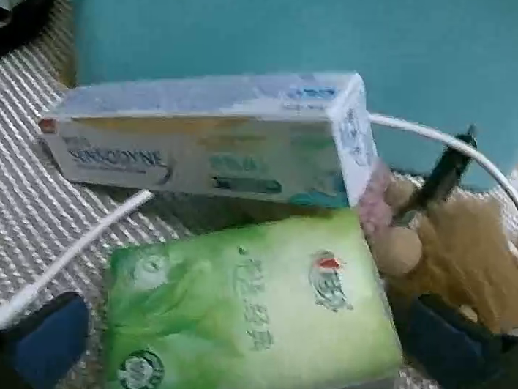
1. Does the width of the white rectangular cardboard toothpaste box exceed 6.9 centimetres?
no
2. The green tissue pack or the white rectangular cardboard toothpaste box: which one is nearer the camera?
the green tissue pack
